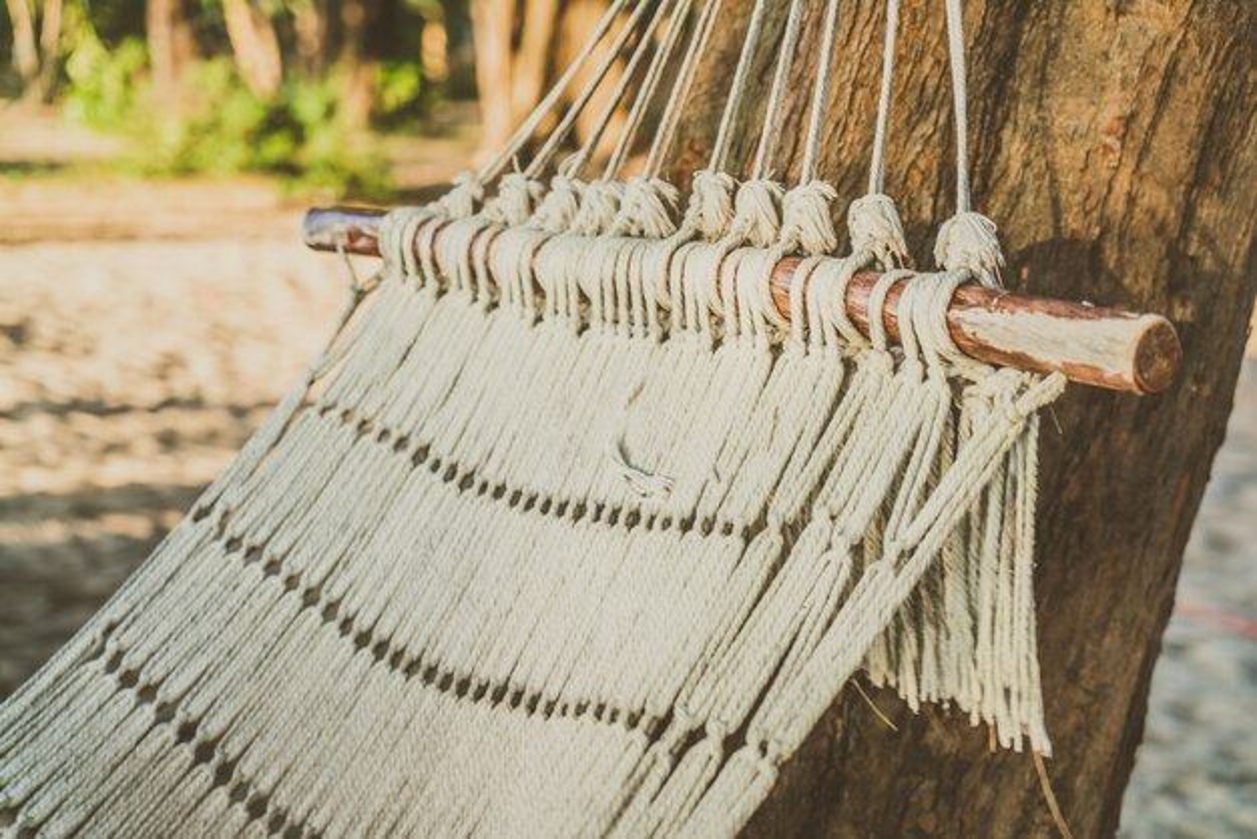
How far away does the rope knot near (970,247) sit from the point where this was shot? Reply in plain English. Roughly 1.41m from the viewpoint.
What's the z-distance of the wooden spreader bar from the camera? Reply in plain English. About 1.36m.
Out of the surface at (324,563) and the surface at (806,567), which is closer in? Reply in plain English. The surface at (806,567) is in front.
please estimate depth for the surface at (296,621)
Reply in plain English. The camera is 1.68m from the surface at (296,621).
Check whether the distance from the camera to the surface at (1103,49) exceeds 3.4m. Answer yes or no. no
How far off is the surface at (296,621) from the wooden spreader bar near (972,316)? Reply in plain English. About 0.63m.
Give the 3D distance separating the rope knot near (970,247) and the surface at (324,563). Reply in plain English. It's about 0.60m.
